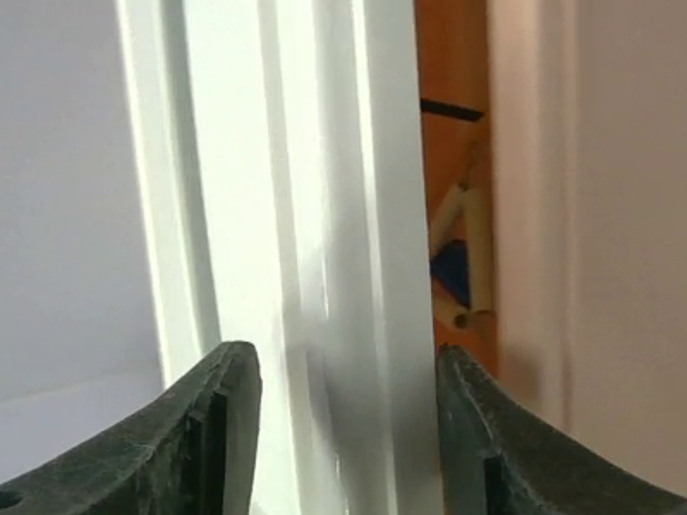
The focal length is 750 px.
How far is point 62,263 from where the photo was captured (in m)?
0.658

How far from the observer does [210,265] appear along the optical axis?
257 millimetres

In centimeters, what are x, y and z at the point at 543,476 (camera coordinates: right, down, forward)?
(2.2, 2.4, 8.0)

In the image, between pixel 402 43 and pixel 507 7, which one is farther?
pixel 507 7

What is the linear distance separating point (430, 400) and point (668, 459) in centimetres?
11.7

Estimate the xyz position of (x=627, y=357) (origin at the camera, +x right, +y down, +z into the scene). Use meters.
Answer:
(0.074, 0.026, 0.191)

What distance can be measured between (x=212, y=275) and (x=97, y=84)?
28.9cm

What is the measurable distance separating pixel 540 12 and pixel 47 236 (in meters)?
0.548

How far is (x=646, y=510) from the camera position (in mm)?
69

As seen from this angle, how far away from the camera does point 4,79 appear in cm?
45.9

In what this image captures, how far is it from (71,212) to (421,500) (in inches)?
20.72

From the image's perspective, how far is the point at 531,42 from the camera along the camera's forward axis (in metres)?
0.145

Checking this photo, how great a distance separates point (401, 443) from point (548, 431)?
0.041 metres

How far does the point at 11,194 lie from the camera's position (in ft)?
1.811

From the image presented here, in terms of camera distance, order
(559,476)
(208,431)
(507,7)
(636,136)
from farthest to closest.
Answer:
(636,136) → (507,7) → (208,431) → (559,476)

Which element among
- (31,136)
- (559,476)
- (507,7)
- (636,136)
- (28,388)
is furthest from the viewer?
(28,388)

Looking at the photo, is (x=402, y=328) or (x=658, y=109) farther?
(x=658, y=109)

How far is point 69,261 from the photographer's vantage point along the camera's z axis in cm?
66.3

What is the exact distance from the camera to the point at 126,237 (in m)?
0.668

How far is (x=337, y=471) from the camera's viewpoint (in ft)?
0.451

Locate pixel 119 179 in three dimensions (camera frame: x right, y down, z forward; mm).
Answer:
(-175, -61, 590)

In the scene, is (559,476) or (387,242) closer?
(559,476)

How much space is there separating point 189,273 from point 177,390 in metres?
0.152
